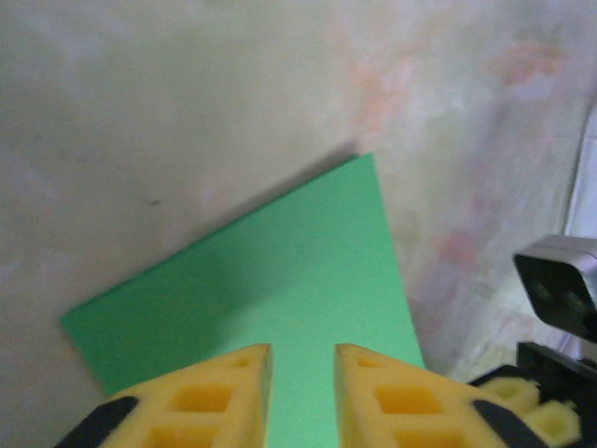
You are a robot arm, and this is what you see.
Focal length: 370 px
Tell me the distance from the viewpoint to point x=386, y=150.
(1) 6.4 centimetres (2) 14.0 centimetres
2
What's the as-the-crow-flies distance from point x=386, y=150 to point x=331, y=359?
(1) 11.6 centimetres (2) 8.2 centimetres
2
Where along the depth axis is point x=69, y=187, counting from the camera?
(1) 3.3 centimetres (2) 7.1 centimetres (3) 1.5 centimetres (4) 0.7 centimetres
2
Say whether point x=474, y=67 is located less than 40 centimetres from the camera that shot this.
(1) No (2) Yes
2
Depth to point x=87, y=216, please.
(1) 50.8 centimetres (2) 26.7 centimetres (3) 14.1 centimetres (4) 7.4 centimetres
4
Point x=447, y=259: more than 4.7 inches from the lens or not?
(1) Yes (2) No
1
